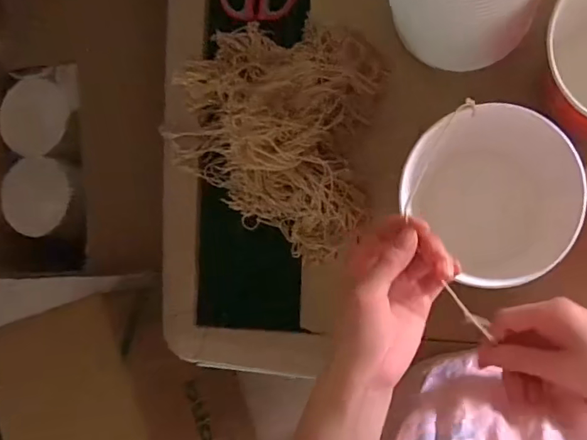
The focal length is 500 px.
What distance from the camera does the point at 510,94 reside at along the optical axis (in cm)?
61.3

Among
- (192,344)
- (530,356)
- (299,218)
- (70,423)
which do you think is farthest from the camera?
(70,423)

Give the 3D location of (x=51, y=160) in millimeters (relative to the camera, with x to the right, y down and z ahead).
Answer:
(-517, -128, 1181)

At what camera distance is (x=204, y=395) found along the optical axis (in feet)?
3.854

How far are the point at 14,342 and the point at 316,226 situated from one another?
2.426 ft

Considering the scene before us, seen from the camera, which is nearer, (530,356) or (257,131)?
(530,356)

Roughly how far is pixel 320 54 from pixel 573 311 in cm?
38.2

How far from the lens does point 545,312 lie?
342mm

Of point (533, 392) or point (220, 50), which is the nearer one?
point (533, 392)

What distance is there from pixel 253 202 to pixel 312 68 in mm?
172

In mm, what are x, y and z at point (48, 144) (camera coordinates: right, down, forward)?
(-519, -162, 1173)

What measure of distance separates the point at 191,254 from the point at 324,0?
1.176 feet

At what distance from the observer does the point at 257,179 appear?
0.585m

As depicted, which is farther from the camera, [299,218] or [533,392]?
[299,218]

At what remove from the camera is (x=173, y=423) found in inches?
44.81

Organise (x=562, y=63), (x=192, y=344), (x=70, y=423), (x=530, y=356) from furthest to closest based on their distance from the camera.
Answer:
(x=70, y=423) → (x=192, y=344) → (x=562, y=63) → (x=530, y=356)

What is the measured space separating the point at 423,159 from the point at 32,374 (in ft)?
2.987

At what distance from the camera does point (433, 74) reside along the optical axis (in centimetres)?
64.1

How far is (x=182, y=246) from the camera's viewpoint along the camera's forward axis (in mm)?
672

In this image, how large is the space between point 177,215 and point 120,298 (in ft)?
1.801

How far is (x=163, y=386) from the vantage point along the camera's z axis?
1.139 metres

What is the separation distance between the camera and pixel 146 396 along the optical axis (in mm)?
1121

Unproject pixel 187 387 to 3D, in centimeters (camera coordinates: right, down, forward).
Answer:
(-23.1, 37.7, 116.1)
